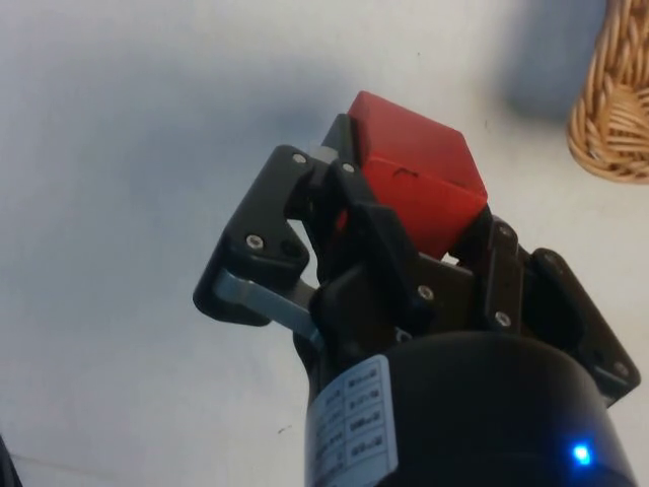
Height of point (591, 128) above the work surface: 0.062 m
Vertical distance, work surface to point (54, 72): 0.000 m
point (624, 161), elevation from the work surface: 0.063 m
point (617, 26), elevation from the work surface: 0.061 m
